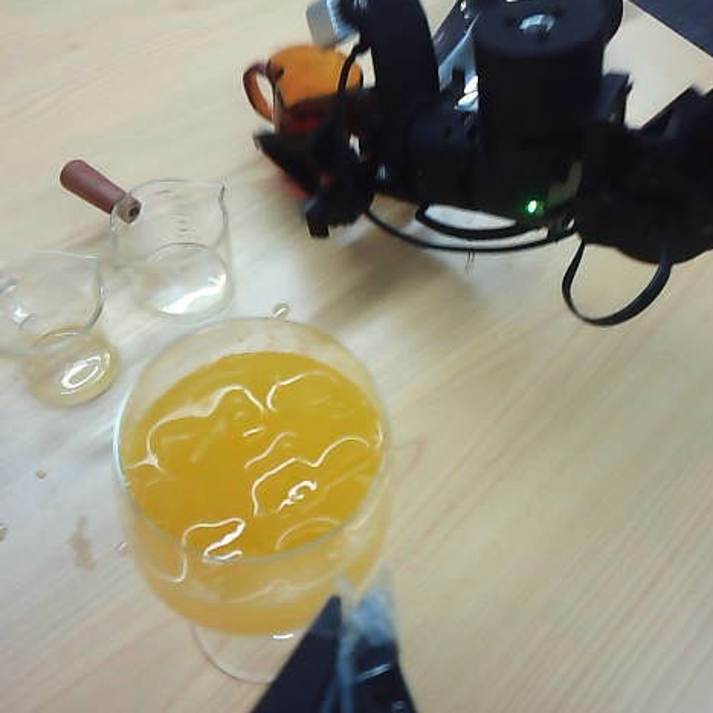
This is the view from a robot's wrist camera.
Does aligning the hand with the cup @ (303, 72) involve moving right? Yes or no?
no
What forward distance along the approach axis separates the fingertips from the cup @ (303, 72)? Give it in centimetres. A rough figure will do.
39 cm
